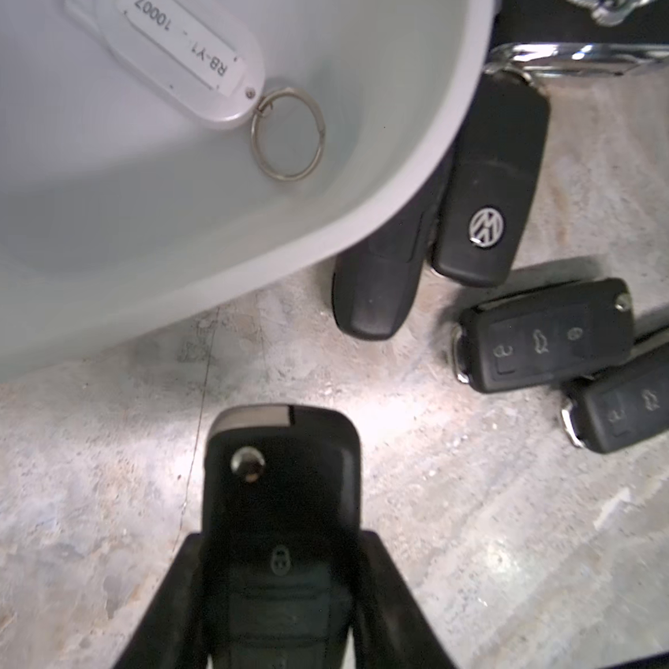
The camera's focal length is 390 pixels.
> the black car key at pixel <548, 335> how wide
3.3 cm
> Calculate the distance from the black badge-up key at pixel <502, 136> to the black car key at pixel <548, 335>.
6.9 cm
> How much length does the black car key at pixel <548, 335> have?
6.8 cm
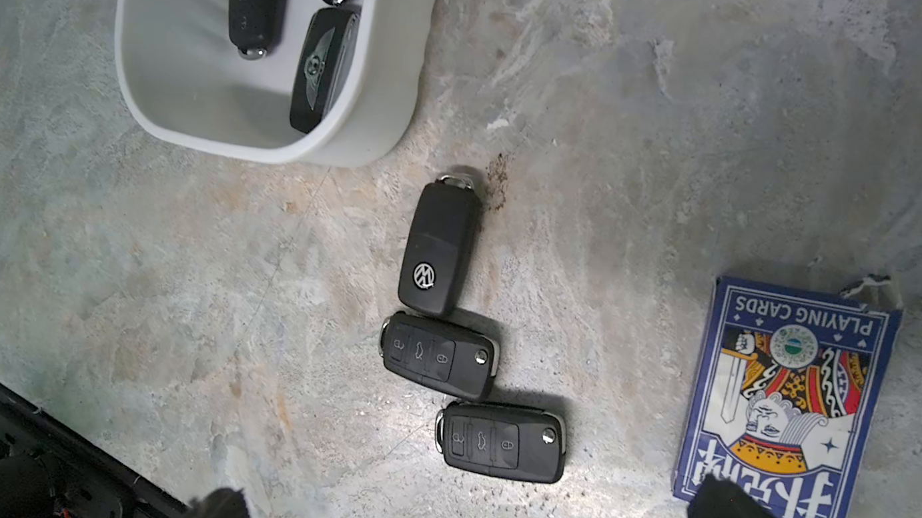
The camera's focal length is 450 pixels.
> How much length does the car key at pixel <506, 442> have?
6.6 cm
